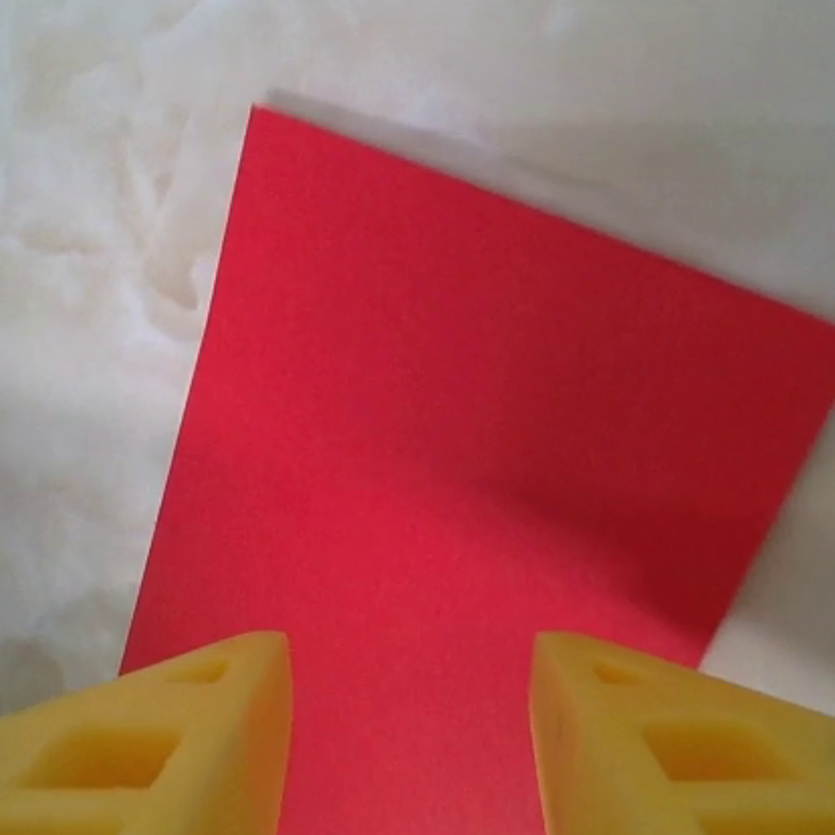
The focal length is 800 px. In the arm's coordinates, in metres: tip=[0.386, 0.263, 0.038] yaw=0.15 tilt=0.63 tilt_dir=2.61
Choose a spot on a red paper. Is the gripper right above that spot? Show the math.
Red paper: pixel (481, 426)
Spot straight below the gripper: (505, 596)
Error right in the picture ≈ -0.003 m
Error up in the picture ≈ 0.026 m
Picture right, in the arm's axes = (cos(yaw), sin(yaw)) = (cos(0.15), sin(0.15)) = (0.989, 0.149)
Picture up, in the arm's axes = (-sin(yaw), cos(yaw)) = (-0.149, 0.989)
Move = error right × picture right + error up × picture up = -0.003 × (0.989, 0.149) + 0.026 × (-0.149, 0.989) = (-0.007, 0.025) m
New position = tip + move = (0.386, 0.263) + (-0.007, 0.025) = (0.379, 0.288) m
Length of the move = √((-0.007)² + 0.025²) = 0.026 m
Lined up (within 0.02 m)? 0.026 ≥ 0.02, so no
